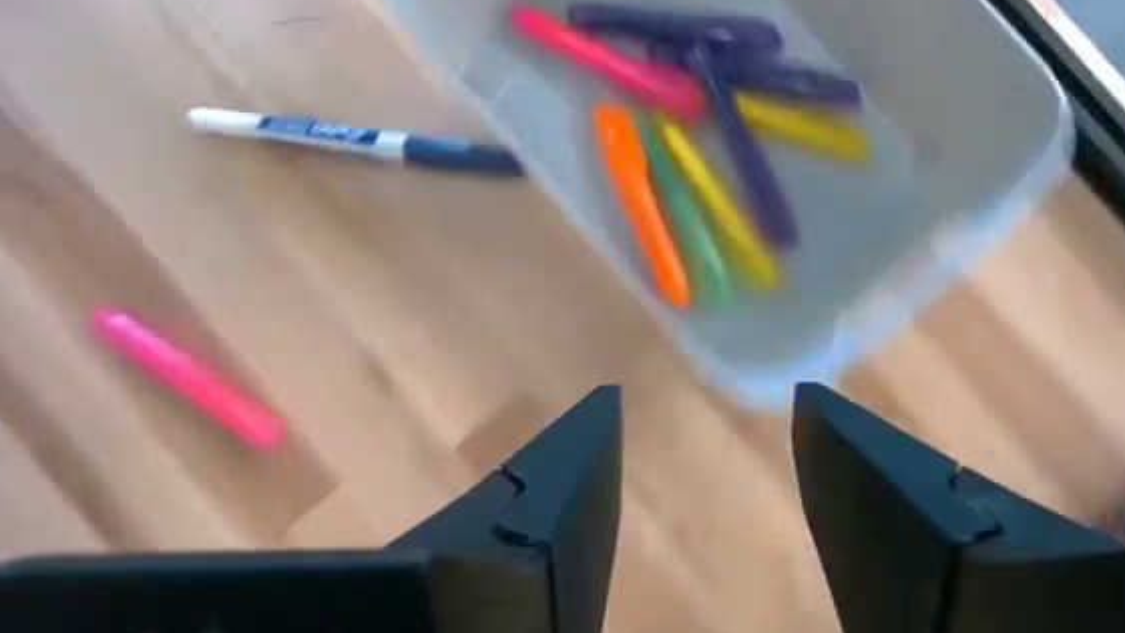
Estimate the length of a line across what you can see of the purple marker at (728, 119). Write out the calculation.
True size ≈ 8.7 cm
Edge pixels: (695, 47), (787, 246)
Apparent size = sqrt((787 - 695)^2 + (246 - 47)^2) = 219 px
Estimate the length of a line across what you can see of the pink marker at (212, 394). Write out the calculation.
True size ≈ 8.8 cm
Edge pixels: (96, 312), (278, 441)
Apparent size = sqrt((278 - 96)^2 + (441 - 312)^2) = 223 px
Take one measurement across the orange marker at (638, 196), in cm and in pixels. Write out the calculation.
True size ≈ 8.5 cm
Edge pixels: (607, 104), (675, 306)
Apparent size = sqrt((675 - 607)^2 + (306 - 104)^2) = 213 px
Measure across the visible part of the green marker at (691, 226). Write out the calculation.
True size ≈ 8.1 cm
Edge pixels: (651, 116), (720, 305)
Apparent size = sqrt((720 - 651)^2 + (305 - 116)^2) = 201 px
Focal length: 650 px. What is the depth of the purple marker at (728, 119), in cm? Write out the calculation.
Distance = focal length * true size / apparent size = 650 * 8.7 / 219 = 25.8 cm
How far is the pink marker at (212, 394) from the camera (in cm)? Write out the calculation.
Distance = focal length * true size / apparent size = 650 * 8.8 / 223 = 25.7 cm
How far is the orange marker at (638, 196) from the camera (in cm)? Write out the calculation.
Distance = focal length * true size / apparent size = 650 * 8.5 / 213 = 25.9 cm
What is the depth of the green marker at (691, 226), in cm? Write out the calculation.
Distance = focal length * true size / apparent size = 650 * 8.1 / 201 = 26.2 cm
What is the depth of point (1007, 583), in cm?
5.1
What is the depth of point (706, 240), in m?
0.259
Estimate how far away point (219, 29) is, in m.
0.268
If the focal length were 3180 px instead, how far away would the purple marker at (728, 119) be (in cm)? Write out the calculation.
Distance = focal length * true size / apparent size = 3180 * 8.7 / 219 = 126.3 cm
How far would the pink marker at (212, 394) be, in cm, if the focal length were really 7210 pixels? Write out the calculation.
Distance = focal length * true size / apparent size = 7210 * 8.8 / 223 = 284.5 cm
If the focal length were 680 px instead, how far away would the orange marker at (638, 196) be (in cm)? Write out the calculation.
Distance = focal length * true size / apparent size = 680 * 8.5 / 213 = 27.1 cm
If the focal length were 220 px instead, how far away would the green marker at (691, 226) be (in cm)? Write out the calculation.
Distance = focal length * true size / apparent size = 220 * 8.1 / 201 = 8.9 cm
